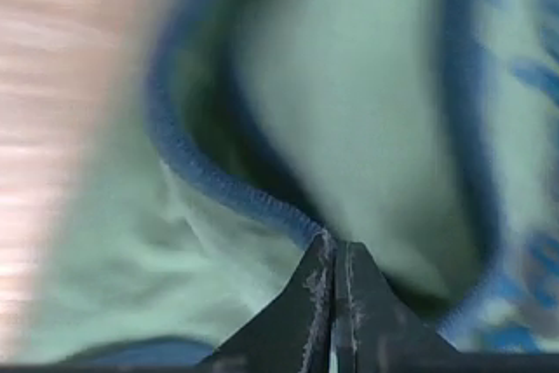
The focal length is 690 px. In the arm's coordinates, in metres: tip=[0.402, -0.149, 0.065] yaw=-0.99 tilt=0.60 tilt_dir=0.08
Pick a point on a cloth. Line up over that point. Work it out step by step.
Cloth: pixel (396, 60)
Spot straight below the gripper: (287, 175)
Offset right in the picture ≈ 0.030 m
Offset up in the picture ≈ 0.031 m
Picture right, in the arm's axes = (cos(yaw), sin(yaw)) = (cos(-0.99), sin(-0.99)) = (0.549, -0.836)
Picture up, in the arm's axes = (-sin(yaw), cos(yaw)) = (0.836, 0.549)
Move = offset right · picture right + offset up · picture up = 0.030 · (0.549, -0.836) + 0.031 · (0.836, 0.549) = (0.042, -0.008) m
Target = tip + move = (0.402, -0.149) + (0.042, -0.008) = (0.444, -0.157) m
Length of the move = √(0.042² + (-0.008)²) = 0.043 m
Lined up before the move (within 0.02 m)? 0.043 ≥ 0.02, so no
